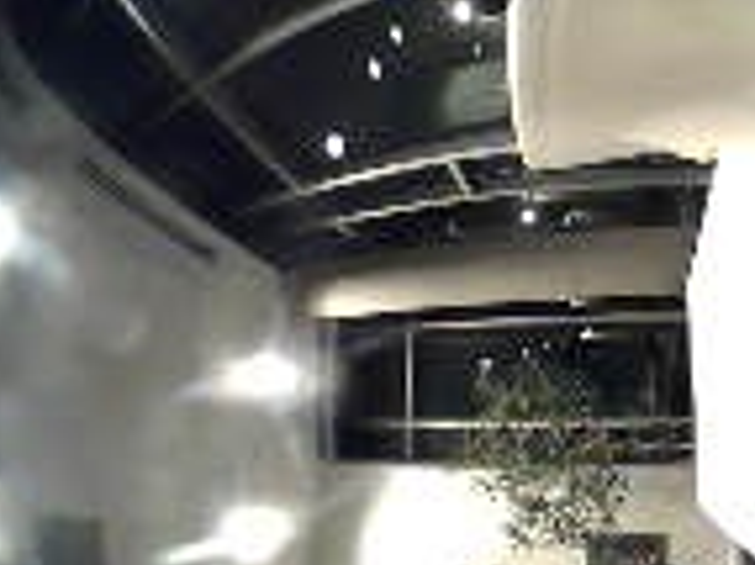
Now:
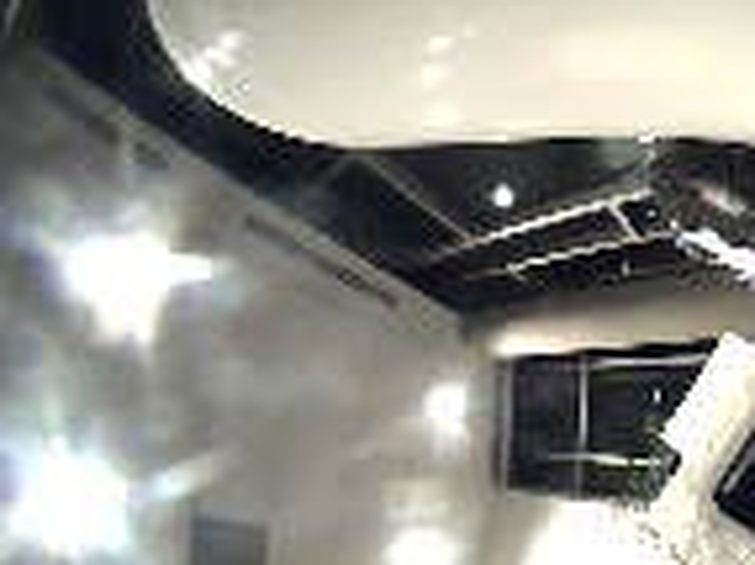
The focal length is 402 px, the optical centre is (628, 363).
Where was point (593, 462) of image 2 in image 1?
[423, 427]
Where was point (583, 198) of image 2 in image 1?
[421, 152]
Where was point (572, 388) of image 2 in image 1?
[398, 350]
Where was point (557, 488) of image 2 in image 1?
[387, 456]
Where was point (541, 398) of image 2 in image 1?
[364, 361]
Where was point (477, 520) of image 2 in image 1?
[308, 495]
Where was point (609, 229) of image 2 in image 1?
[441, 186]
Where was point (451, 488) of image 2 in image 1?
[280, 462]
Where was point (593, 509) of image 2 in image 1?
[427, 474]
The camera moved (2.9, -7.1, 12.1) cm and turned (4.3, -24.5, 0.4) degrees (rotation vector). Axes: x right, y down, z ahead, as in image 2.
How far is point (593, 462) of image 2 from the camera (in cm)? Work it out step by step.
In image 1: (423, 427)
Lens distortion: too large to triangulate
Estimated depth ≈ 370.6 cm
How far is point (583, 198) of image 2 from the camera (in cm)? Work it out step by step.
In image 1: (421, 152)
Lens distortion: too large to triangulate
Estimated depth ≈ 264.5 cm
